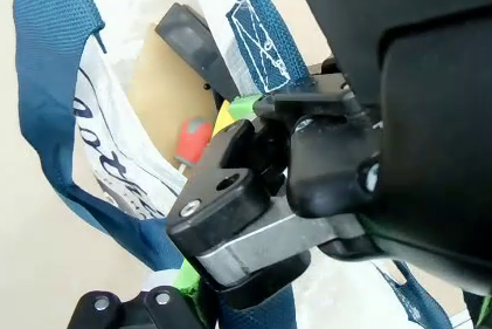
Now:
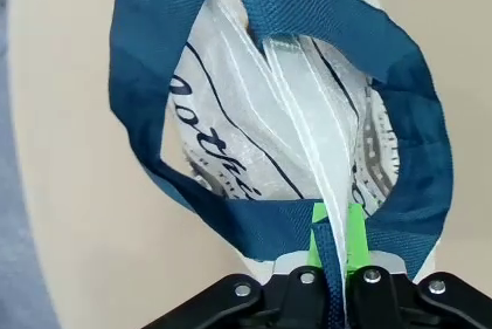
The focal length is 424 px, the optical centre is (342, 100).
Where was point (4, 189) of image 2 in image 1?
out of view
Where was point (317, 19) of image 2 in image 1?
moved
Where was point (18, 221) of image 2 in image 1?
out of view
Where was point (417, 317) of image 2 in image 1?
on the gripper
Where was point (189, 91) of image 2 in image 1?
moved
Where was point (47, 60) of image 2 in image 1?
out of view
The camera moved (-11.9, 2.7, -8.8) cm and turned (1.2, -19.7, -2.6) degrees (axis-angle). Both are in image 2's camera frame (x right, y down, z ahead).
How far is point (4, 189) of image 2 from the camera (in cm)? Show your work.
Match in image 1: out of view, so can't triangulate
Depth ≈ 121.2 cm
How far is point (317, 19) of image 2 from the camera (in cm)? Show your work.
Match in image 1: it moved, so can't triangulate
Depth ≈ 12.0 cm
